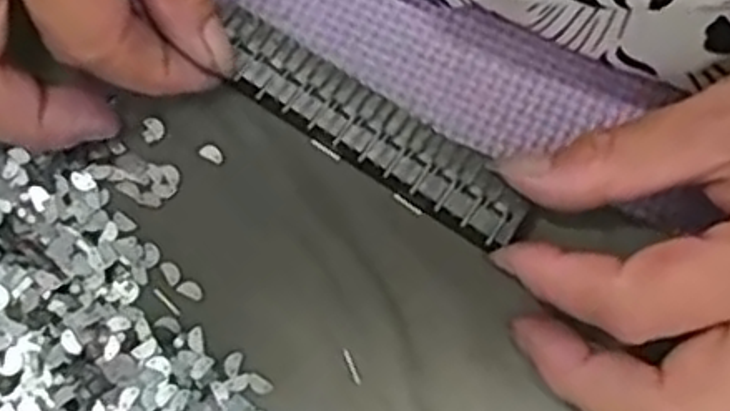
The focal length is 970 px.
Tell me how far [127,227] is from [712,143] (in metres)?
0.146

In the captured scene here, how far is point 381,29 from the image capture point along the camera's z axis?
0.281 meters

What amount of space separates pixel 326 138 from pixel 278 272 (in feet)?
0.123

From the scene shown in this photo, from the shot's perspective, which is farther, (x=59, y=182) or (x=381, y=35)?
(x=381, y=35)

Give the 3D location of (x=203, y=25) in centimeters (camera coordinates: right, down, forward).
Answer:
(-4.1, -4.5, 24.3)

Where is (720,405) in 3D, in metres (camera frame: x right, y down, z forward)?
(0.079, 0.044, 0.216)

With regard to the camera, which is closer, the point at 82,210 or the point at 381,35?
the point at 82,210

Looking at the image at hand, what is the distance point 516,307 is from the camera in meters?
0.252

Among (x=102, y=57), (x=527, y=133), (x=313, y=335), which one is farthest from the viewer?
(x=527, y=133)

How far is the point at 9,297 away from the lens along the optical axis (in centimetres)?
23.3

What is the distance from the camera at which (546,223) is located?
0.264 m

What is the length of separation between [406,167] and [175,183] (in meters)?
0.061

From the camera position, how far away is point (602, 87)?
28.3 cm

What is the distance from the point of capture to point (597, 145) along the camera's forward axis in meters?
0.245

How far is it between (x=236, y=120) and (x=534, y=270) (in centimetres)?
8.8

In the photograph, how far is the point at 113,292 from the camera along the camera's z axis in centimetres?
24.0

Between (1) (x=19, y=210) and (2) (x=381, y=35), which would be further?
(2) (x=381, y=35)

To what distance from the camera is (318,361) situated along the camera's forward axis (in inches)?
9.56

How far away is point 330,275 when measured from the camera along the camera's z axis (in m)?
0.250

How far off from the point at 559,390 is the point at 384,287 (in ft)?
0.167

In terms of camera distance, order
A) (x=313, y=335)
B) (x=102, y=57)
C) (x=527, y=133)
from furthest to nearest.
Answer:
1. (x=527, y=133)
2. (x=313, y=335)
3. (x=102, y=57)

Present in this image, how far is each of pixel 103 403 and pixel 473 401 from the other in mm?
91

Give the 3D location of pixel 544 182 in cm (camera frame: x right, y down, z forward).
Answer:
(4.5, -0.6, 24.7)
